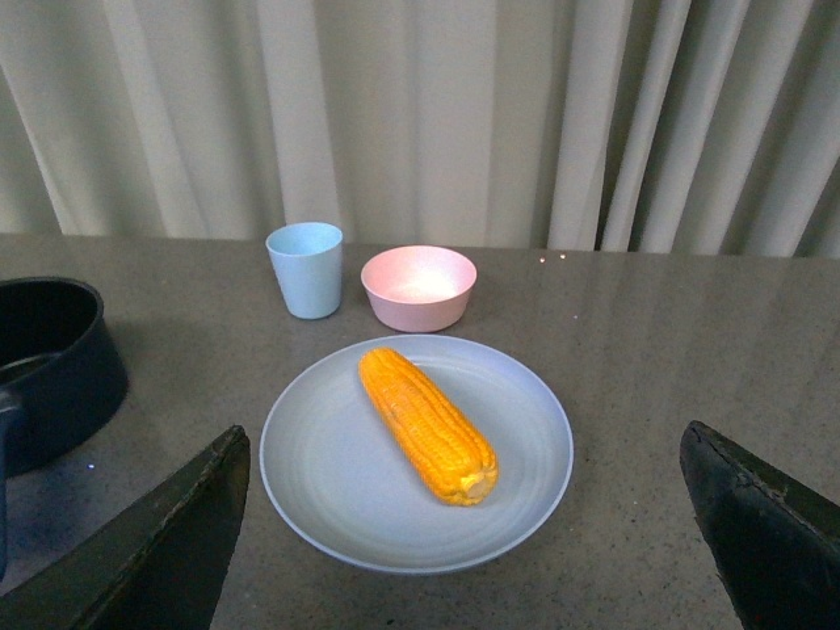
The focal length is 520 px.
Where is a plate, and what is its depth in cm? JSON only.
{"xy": [339, 479], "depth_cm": 37.6}
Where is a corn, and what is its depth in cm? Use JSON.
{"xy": [448, 452], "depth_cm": 34.0}
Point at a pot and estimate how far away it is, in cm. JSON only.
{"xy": [62, 370], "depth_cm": 38.4}
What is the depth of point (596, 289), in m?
0.617
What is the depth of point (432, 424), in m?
0.358
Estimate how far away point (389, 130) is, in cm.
64.9
